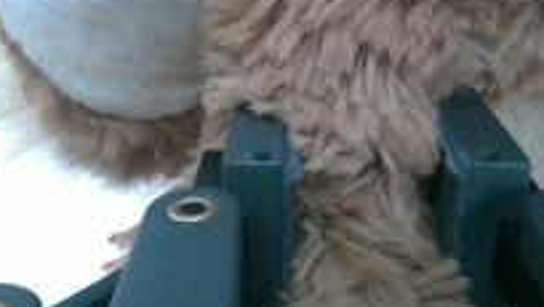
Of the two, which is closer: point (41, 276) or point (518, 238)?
point (518, 238)

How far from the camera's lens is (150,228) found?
7.2 cm

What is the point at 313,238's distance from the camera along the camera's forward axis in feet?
0.281

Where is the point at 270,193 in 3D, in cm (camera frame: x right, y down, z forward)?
(0.0, 0.5, 7.9)

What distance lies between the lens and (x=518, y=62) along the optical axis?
3.57 inches

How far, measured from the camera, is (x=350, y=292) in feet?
0.270

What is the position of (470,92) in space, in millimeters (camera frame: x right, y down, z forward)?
(33, -10, 94)

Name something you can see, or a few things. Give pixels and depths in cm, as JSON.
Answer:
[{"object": "bear", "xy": [364, 252], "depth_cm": 8.4}]

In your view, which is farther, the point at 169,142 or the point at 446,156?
the point at 169,142

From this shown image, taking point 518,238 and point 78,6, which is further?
point 78,6

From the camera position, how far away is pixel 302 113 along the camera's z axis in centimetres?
8.7

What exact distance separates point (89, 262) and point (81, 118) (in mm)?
31

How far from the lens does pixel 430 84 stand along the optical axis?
89 millimetres

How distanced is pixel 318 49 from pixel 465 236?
0.035 metres

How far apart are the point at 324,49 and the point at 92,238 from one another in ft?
0.238

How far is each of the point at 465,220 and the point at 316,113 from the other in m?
0.026

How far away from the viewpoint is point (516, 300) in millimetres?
76

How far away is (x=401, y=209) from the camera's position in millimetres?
85
